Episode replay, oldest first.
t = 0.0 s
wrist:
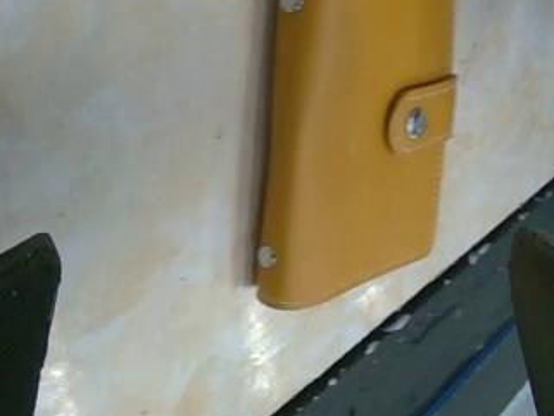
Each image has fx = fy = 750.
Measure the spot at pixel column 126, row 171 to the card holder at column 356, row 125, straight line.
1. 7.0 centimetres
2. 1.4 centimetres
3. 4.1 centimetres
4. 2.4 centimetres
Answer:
1. 7.0 centimetres
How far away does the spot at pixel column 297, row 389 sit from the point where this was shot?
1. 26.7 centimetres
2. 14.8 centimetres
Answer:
1. 26.7 centimetres
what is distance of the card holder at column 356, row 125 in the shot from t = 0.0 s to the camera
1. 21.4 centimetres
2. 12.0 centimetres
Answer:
1. 21.4 centimetres
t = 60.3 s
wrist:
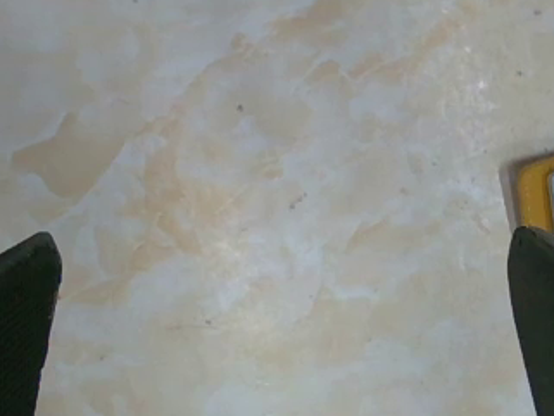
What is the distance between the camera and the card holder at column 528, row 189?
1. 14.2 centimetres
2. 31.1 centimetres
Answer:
2. 31.1 centimetres
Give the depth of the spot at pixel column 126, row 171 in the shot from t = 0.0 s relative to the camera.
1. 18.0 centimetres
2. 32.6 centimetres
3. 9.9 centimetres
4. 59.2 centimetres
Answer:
1. 18.0 centimetres
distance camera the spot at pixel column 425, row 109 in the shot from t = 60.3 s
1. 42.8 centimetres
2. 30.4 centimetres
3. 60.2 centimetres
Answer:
2. 30.4 centimetres
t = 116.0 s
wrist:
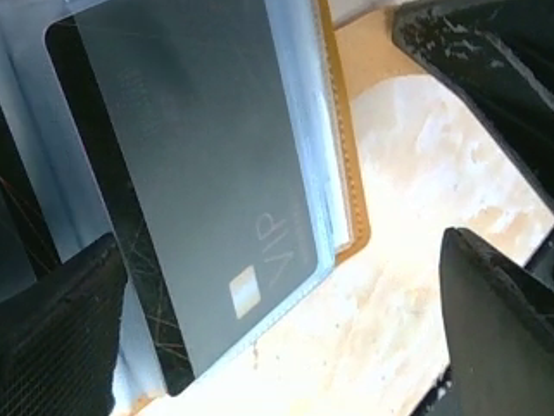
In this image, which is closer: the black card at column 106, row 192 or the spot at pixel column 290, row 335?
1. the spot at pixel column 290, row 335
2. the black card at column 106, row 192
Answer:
2. the black card at column 106, row 192
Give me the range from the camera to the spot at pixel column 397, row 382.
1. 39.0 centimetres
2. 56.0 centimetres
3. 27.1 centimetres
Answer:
3. 27.1 centimetres
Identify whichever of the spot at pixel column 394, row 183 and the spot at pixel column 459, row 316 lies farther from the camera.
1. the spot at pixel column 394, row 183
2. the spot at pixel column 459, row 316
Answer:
1. the spot at pixel column 394, row 183
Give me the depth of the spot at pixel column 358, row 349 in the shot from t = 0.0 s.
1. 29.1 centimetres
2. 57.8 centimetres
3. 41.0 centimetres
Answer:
1. 29.1 centimetres
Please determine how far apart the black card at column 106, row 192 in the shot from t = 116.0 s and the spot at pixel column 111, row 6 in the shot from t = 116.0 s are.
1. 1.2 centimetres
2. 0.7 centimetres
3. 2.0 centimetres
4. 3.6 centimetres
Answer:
4. 3.6 centimetres
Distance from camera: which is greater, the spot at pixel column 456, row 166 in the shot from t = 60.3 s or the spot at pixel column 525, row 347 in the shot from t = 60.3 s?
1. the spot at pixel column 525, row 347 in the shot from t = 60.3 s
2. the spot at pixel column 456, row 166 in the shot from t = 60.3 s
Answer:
2. the spot at pixel column 456, row 166 in the shot from t = 60.3 s
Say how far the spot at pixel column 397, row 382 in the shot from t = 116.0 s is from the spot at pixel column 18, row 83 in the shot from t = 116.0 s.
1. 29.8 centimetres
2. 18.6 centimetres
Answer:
2. 18.6 centimetres
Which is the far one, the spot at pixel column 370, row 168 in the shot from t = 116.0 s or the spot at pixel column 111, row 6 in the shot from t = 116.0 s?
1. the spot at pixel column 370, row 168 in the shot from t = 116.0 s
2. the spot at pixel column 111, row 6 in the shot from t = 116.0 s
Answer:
1. the spot at pixel column 370, row 168 in the shot from t = 116.0 s
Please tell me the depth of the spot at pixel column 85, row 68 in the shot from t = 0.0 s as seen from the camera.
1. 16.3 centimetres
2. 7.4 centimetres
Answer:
1. 16.3 centimetres
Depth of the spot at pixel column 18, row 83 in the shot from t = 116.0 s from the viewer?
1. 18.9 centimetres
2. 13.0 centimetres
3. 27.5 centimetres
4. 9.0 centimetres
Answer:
2. 13.0 centimetres
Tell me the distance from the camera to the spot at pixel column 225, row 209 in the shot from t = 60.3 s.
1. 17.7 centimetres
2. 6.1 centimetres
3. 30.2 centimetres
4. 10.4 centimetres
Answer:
3. 30.2 centimetres
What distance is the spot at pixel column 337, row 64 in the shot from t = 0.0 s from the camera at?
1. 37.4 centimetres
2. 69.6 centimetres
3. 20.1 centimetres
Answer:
3. 20.1 centimetres
